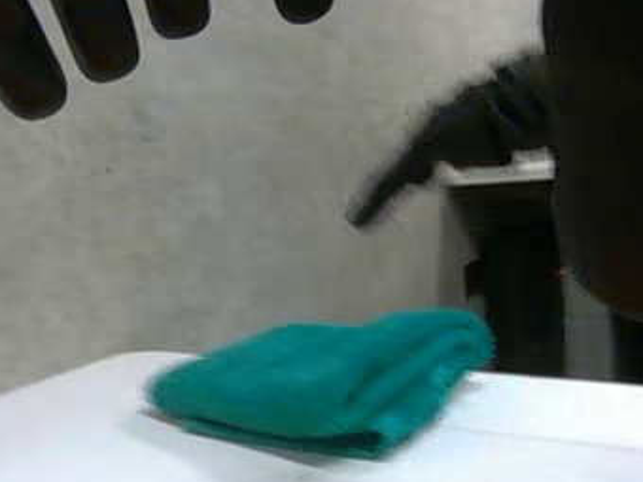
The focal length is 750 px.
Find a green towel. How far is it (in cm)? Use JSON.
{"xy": [328, 390], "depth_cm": 44.9}
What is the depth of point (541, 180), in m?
1.602
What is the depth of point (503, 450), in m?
0.456
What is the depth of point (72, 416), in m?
0.614
